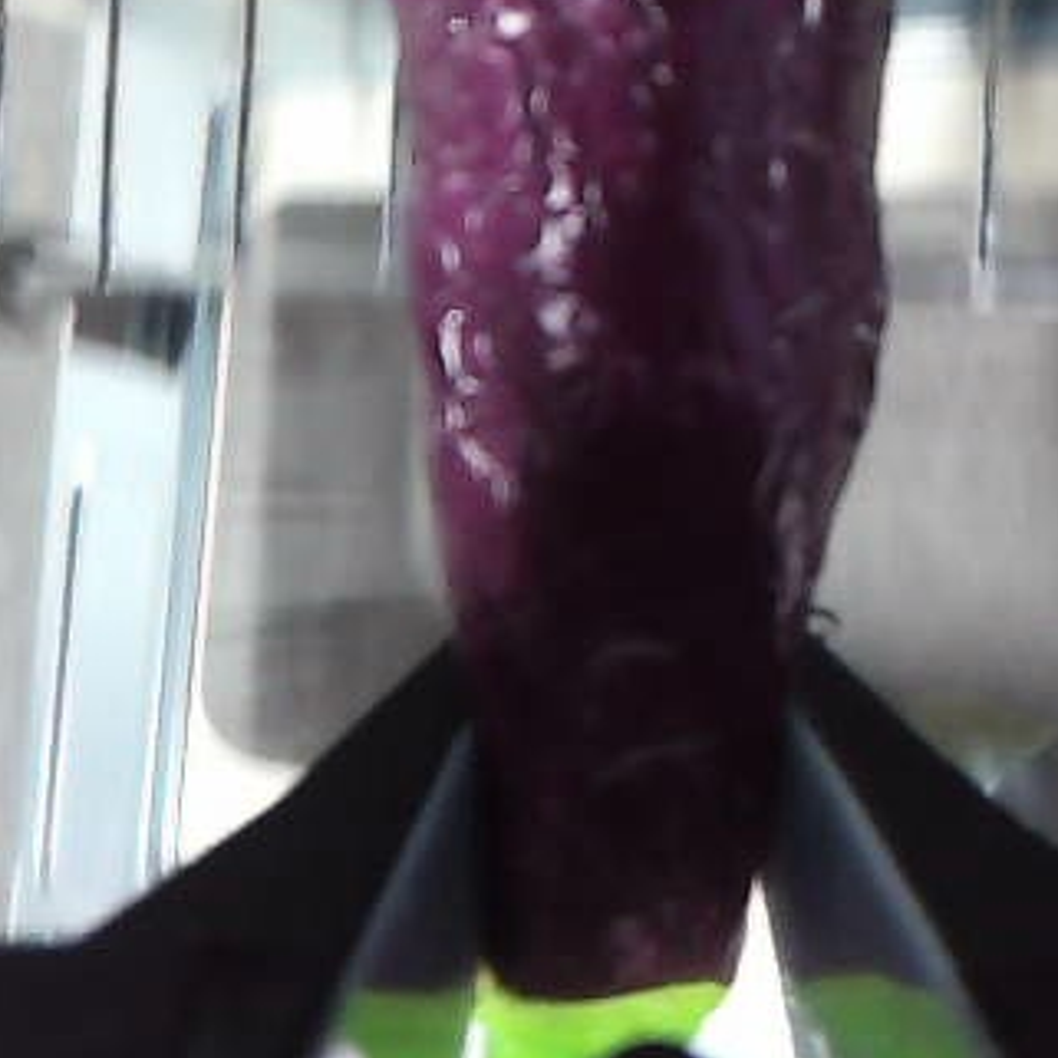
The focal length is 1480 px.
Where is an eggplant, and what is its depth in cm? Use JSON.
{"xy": [631, 215], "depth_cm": 8.7}
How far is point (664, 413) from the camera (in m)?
0.09
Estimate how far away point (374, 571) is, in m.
0.27
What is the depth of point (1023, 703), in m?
0.22
